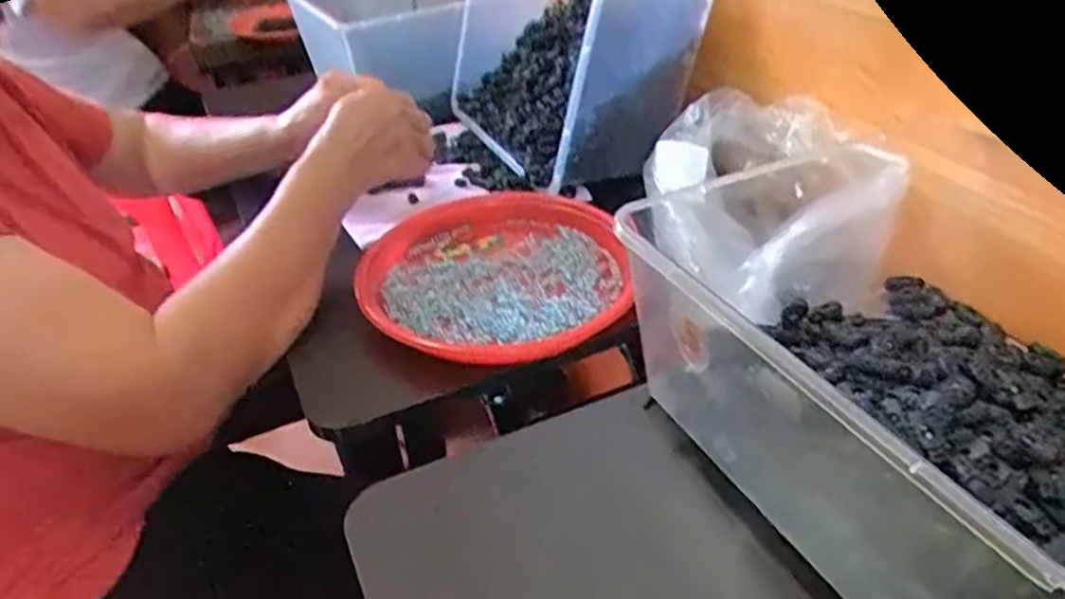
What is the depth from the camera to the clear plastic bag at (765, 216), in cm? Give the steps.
Edge pixels: (644, 179), (909, 179)
Physical span across the line of sight ≈ 22.5 cm
Apparent span = 909 - 644 = 265 px
Focal length ≈ 720 px
Distance = focal length · physical span / apparent span = 720 · 22.5 / 265 = 61.1 cm
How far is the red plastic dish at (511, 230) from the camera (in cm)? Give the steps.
Edge pixels: (357, 305), (628, 258)
Physical span across the line of sight ≈ 24.4 cm
Apparent span = √((628 - 357)² + (305 - 258)²) = 275 px
Distance = focal length · physical span / apparent span = 720 · 24.4 / 275 = 63.9 cm
